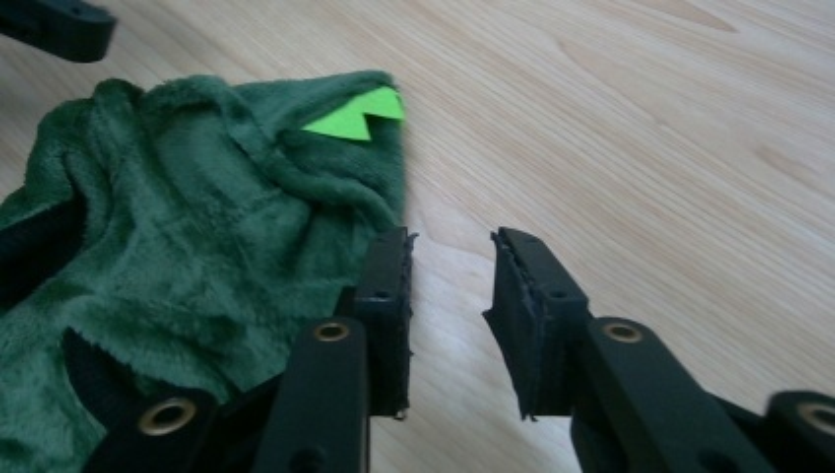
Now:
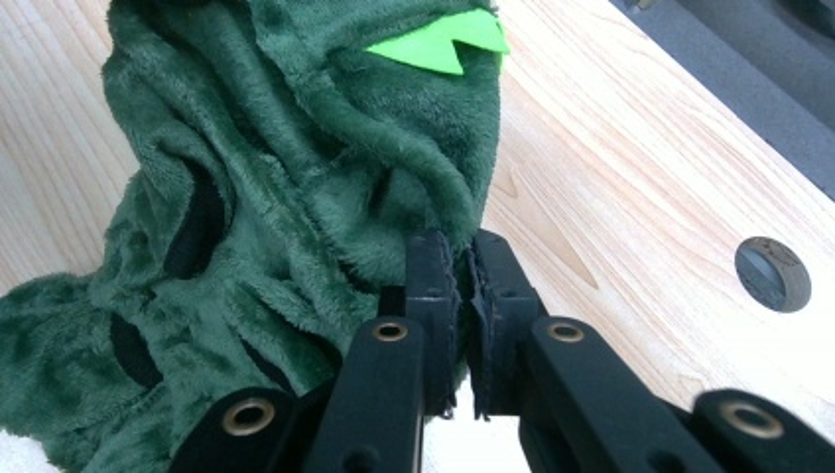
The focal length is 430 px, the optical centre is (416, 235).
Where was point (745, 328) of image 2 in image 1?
out of view
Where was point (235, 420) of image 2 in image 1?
on the gripper
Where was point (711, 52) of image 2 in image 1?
out of view
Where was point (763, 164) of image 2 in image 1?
out of view
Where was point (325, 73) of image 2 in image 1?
moved
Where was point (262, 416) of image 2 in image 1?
on the gripper
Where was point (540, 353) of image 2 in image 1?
on the gripper
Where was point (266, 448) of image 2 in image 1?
on the gripper
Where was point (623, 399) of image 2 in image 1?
on the gripper
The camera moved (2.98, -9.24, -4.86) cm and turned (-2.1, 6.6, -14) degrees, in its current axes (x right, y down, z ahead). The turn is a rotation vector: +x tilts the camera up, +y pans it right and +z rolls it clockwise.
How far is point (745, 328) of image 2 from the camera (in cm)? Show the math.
Match in image 1: out of view, so can't triangulate
Estimated depth ≈ 24.7 cm
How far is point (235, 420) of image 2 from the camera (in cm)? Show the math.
Match in image 1: it moves with the camera, so can't triangulate
Estimated depth ≈ 5.5 cm
